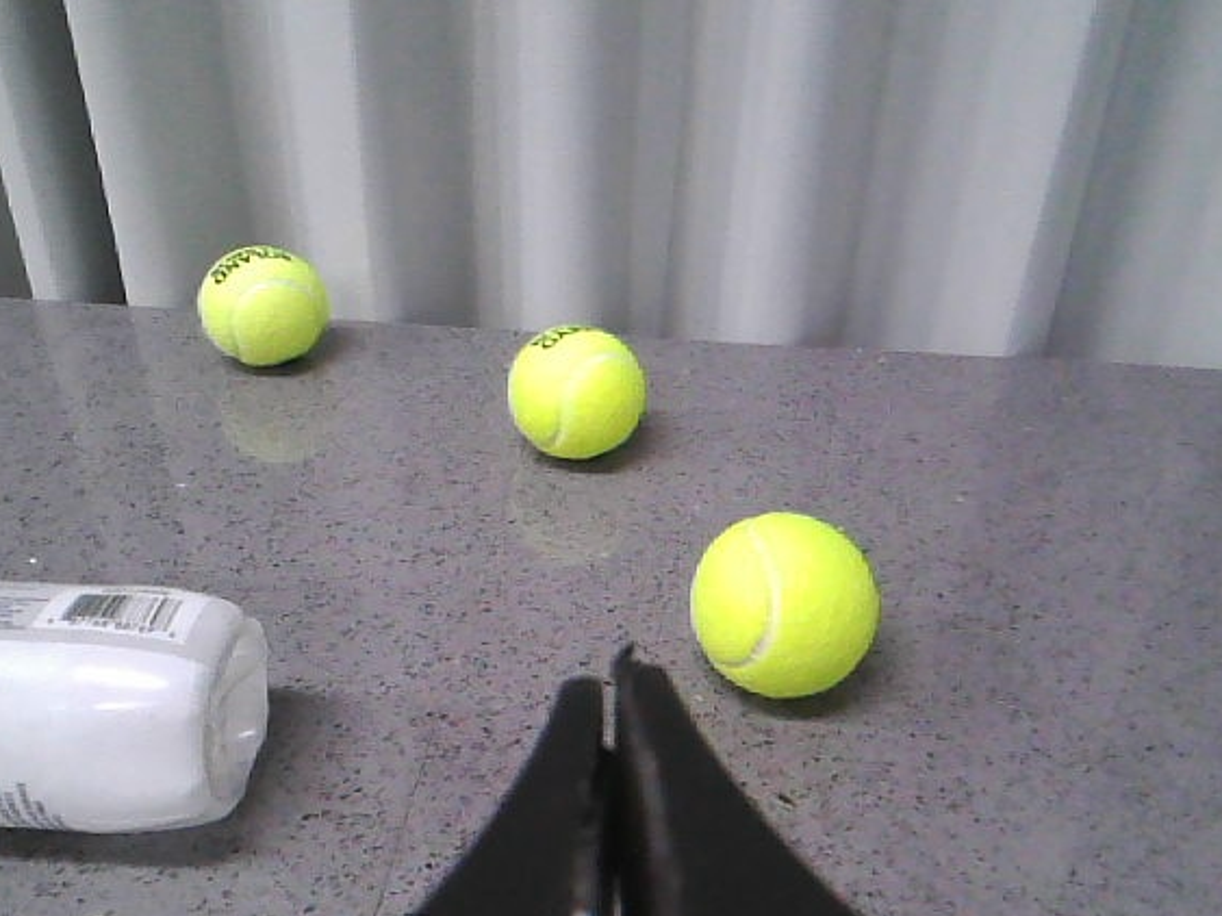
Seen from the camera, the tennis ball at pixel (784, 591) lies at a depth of 36.6cm.
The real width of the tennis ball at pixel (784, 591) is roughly 6.5cm.
